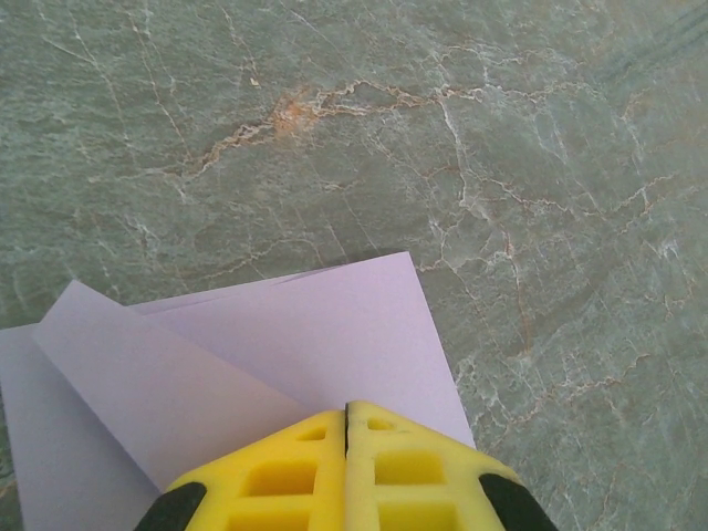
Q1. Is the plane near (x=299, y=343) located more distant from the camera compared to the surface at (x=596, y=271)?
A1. no

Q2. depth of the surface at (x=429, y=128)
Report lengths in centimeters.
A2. approximately 14.6 cm

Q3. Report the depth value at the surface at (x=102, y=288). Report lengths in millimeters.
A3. approximately 82 mm

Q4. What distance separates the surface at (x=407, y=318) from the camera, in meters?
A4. approximately 0.116 m

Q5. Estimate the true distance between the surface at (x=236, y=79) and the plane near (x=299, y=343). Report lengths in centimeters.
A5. approximately 6.9 cm

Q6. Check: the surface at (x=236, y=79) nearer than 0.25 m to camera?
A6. yes

